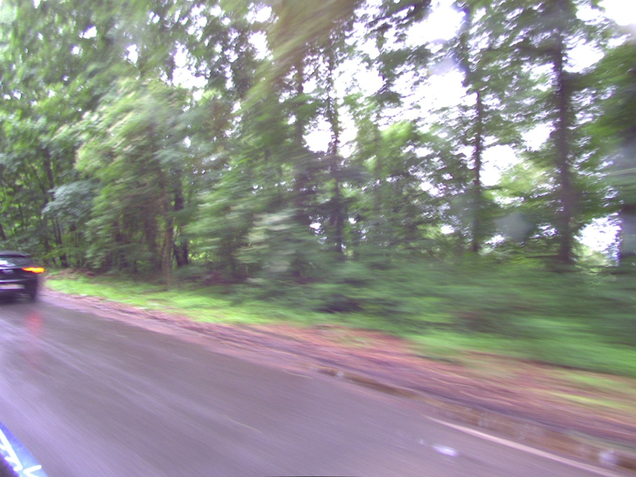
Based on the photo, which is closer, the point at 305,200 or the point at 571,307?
the point at 571,307

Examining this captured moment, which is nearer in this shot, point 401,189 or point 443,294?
point 443,294

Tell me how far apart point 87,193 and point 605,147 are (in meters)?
23.0

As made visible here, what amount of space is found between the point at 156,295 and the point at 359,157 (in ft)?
27.0

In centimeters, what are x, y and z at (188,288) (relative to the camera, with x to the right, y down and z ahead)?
(-436, 163, 1332)

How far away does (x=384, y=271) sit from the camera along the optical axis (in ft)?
30.5

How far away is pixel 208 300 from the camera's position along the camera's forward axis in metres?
11.5

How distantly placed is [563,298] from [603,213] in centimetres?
826

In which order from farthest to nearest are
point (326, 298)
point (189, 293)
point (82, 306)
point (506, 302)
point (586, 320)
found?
1. point (189, 293)
2. point (82, 306)
3. point (326, 298)
4. point (586, 320)
5. point (506, 302)

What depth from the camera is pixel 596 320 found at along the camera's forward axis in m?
6.68

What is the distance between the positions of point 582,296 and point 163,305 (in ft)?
33.3

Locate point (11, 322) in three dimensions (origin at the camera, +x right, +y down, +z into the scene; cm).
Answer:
(-655, 175, 843)

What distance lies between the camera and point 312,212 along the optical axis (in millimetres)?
10716

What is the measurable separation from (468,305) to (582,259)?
502cm

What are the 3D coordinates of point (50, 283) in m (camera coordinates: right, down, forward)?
(-7.27, 1.19, 10.73)

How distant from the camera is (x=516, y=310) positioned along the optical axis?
7646 millimetres

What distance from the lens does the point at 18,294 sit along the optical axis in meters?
9.98

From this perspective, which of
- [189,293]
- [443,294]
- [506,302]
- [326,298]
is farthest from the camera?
[189,293]

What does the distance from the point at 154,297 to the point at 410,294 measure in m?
9.31

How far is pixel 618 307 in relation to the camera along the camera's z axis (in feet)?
25.3

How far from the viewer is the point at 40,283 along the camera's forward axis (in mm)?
10549

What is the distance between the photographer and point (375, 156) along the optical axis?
14048mm
